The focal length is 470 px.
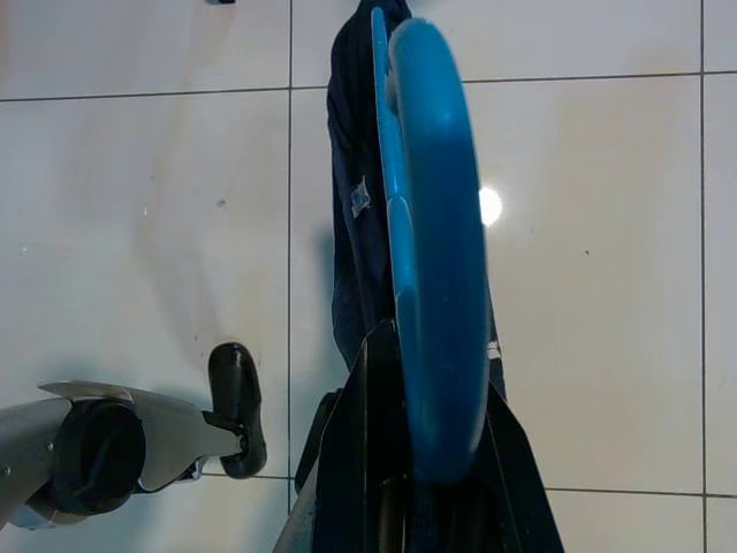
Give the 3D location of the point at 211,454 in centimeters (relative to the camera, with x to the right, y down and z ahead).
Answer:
(-18.3, 21.7, 53.4)

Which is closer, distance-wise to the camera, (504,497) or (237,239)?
(504,497)

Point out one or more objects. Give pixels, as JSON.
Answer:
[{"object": "dark garment", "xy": [352, 206]}]

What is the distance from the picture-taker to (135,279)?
2.294ft

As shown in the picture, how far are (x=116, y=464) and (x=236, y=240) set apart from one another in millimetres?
375

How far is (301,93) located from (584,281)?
0.492 meters

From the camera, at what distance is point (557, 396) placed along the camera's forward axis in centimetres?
65.3

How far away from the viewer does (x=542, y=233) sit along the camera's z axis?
0.651m

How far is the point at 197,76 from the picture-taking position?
698 mm

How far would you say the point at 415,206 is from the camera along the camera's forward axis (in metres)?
0.060

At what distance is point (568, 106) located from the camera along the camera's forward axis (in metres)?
0.657

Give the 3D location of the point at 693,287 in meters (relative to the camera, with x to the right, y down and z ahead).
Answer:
(0.453, 0.027, 0.639)

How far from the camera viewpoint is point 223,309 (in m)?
0.687

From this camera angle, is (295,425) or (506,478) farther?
(295,425)

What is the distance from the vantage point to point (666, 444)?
642mm

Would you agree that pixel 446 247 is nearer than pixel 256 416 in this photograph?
Yes

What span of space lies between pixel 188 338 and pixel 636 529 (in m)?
0.700

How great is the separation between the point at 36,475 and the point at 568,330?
61.7 centimetres
